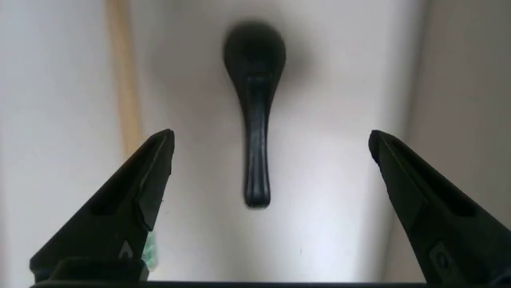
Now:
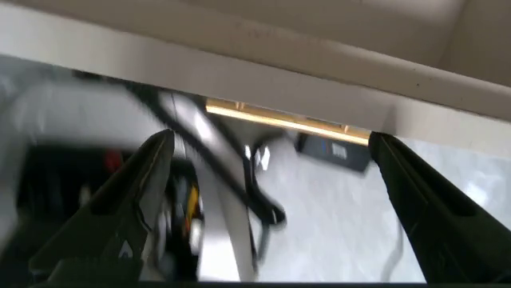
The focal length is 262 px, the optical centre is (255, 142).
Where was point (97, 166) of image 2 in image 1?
out of view
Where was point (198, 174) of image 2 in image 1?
out of view
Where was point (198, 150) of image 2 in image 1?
out of view
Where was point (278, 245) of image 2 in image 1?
out of view
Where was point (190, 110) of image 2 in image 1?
out of view
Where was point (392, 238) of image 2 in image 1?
out of view
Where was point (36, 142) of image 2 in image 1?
out of view
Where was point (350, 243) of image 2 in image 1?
out of view
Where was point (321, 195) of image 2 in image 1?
out of view
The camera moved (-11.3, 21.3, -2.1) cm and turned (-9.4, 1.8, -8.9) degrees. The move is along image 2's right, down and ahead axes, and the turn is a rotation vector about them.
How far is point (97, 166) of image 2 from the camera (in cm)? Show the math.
Same point in image 1: out of view, so can't triangulate
Estimated depth: about 45.7 cm
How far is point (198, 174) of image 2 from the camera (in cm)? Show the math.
Same point in image 1: out of view, so can't triangulate
Estimated depth: about 44.8 cm
